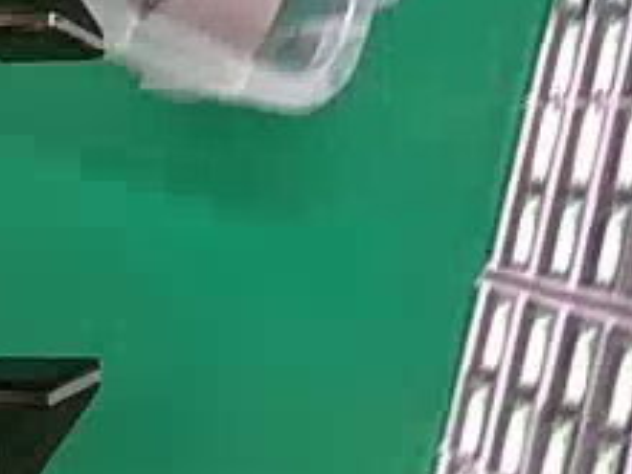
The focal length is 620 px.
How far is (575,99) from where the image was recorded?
20.69 inches

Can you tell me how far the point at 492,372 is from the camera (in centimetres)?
54.1

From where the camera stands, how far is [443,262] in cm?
54.7

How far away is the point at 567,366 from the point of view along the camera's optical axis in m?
0.484

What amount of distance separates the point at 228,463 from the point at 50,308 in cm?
17.2

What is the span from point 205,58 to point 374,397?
355mm

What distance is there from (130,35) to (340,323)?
1.015 feet

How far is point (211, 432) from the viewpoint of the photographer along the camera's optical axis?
0.443 metres

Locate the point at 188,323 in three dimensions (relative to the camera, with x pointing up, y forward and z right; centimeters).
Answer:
(-5.7, 42.1, -8.3)

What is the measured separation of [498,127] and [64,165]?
372mm

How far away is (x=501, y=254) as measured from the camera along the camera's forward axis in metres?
0.562

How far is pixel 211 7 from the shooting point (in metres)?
0.292

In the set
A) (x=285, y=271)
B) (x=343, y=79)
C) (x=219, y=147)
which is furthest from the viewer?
(x=285, y=271)

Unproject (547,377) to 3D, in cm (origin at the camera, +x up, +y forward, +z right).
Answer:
(-11.5, 49.6, 18.9)

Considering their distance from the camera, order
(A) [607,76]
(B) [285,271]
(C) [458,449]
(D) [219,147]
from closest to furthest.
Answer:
(D) [219,147] → (B) [285,271] → (A) [607,76] → (C) [458,449]

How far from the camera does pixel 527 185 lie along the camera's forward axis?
1.811 ft

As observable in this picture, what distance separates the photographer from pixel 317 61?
29.3 centimetres

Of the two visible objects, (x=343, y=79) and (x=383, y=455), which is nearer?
(x=343, y=79)

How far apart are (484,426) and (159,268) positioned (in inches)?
12.46

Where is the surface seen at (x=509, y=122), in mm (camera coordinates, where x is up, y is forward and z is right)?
(108, 568, 183)

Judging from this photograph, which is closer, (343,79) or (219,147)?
(343,79)

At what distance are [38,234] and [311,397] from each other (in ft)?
0.768

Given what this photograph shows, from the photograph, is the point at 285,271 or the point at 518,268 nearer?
the point at 285,271
